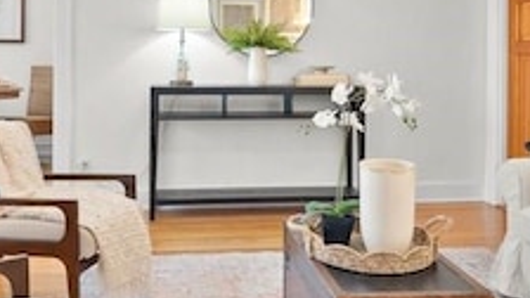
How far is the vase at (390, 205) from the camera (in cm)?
208.8
